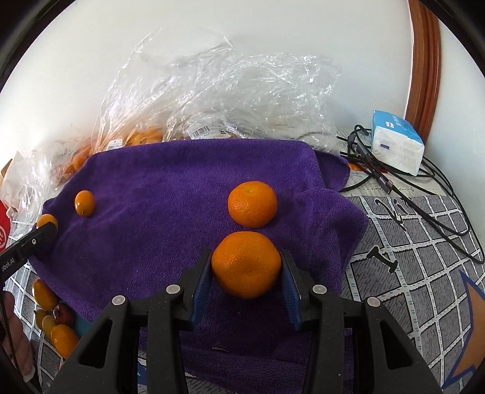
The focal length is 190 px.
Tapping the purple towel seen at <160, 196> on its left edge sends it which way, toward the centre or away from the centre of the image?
Toward the centre.
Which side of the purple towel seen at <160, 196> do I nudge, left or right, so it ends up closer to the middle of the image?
Left.
